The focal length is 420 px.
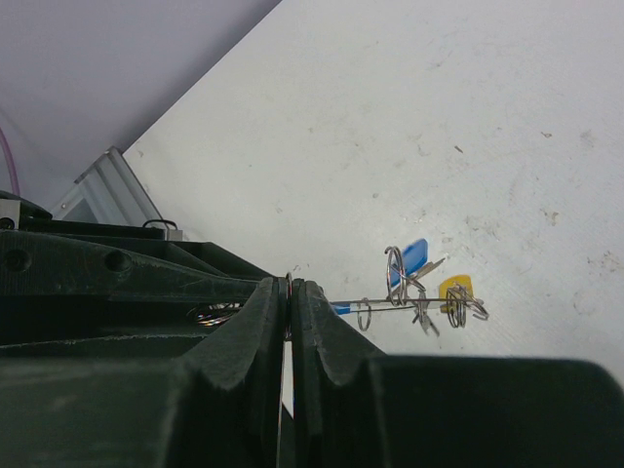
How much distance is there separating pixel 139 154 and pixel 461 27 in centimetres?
50.7

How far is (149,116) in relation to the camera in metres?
0.695

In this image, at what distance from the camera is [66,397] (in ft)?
0.102

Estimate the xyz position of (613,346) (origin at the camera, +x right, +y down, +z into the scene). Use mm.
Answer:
(277, 104, 396)

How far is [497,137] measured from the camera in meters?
0.491

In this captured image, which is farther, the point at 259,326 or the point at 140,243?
the point at 140,243

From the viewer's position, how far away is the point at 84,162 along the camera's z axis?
0.677 metres

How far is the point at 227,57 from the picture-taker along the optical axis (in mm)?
673

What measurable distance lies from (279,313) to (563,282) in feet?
1.319

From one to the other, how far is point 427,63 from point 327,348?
54.7cm

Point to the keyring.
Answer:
(396, 276)

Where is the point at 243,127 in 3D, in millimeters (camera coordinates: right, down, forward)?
(-101, -157, 619)

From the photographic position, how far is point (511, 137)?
48.6cm

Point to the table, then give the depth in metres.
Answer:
(568, 117), 0.472 metres

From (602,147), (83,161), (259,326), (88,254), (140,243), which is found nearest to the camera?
(259,326)

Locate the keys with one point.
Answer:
(420, 310)

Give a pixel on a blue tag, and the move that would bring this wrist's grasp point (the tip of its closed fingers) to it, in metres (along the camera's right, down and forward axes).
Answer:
[413,257], offset (0.123, 0.009, 0.331)

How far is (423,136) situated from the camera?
1.712 feet

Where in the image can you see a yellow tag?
(454,289)

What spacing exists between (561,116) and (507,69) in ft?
0.286

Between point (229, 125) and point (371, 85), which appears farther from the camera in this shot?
point (229, 125)

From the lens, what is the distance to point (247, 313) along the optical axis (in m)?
0.104
